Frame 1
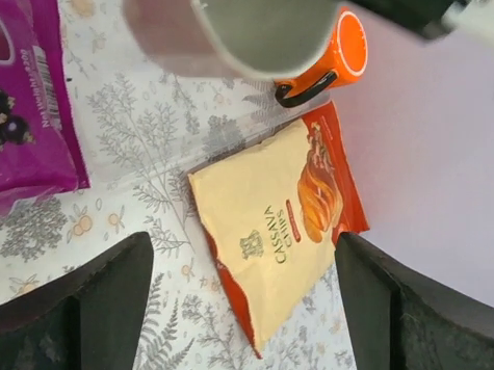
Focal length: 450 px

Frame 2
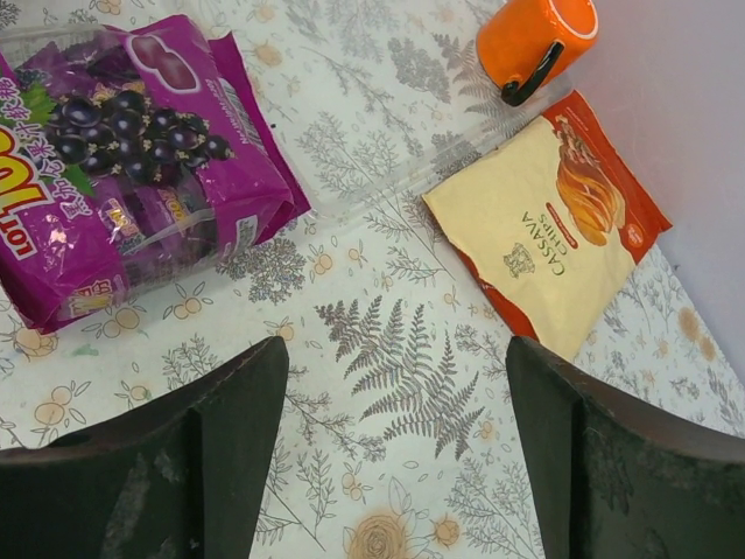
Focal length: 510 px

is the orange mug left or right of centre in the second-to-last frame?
Right

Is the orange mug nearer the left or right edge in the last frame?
Right

